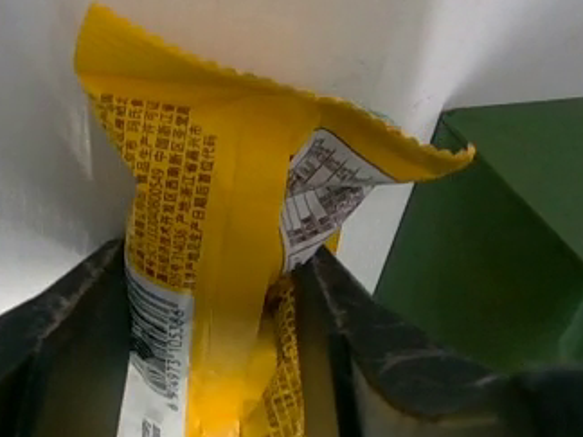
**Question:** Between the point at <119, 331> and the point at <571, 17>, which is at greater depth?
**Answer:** the point at <571, 17>

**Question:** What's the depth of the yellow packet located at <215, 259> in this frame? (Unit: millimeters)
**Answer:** about 120 mm

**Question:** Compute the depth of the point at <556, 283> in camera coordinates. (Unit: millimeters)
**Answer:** about 127 mm

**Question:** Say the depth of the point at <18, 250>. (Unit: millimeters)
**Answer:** about 140 mm

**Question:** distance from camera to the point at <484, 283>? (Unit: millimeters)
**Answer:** about 146 mm

